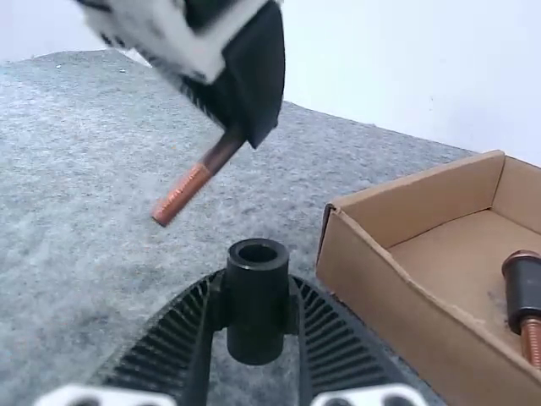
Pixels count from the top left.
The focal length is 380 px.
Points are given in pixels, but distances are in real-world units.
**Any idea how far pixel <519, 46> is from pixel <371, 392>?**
34.6 centimetres

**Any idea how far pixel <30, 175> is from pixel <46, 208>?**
5.1 centimetres

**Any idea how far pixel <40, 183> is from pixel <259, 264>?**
20.4 centimetres

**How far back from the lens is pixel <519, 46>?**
31.6 centimetres

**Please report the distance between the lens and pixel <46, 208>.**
22.5 centimetres

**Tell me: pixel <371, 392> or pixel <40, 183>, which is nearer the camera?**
pixel <371, 392>

